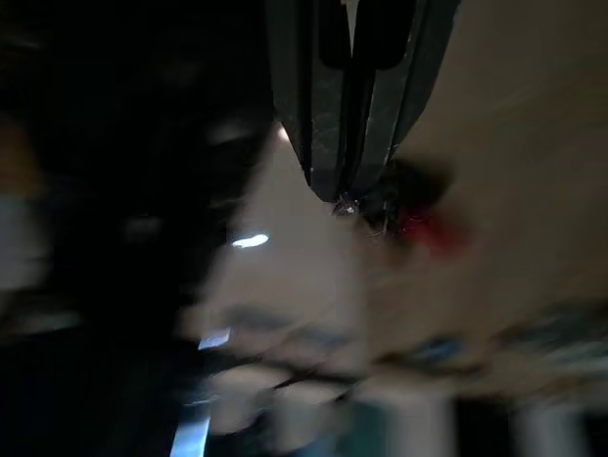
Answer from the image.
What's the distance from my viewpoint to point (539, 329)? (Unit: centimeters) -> Roughly 73.6 cm from the viewpoint.
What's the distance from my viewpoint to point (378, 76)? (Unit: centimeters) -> Roughly 7.0 cm from the viewpoint.
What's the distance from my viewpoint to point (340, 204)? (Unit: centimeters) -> Roughly 10.9 cm from the viewpoint.
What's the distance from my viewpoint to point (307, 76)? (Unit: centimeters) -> Roughly 7.1 cm from the viewpoint.
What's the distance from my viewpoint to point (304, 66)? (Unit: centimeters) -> Roughly 6.9 cm from the viewpoint.
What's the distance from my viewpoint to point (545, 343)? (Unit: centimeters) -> Roughly 75.9 cm from the viewpoint.
